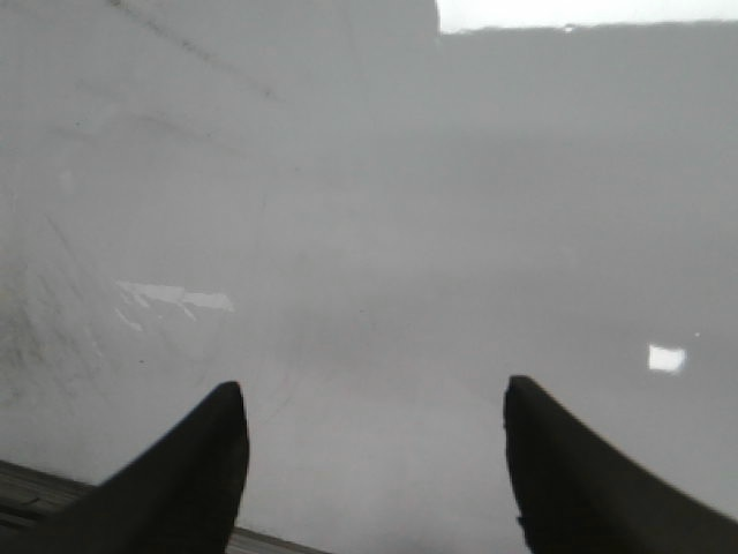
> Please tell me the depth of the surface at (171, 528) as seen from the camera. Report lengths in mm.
Approximately 74 mm.
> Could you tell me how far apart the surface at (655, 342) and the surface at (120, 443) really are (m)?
Approximately 0.255 m.
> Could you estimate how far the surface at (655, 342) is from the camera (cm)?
22.2 cm or so.
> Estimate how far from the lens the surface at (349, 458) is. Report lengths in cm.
About 25.7 cm.
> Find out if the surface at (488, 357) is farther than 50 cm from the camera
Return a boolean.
false
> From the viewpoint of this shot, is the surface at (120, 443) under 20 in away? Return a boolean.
true
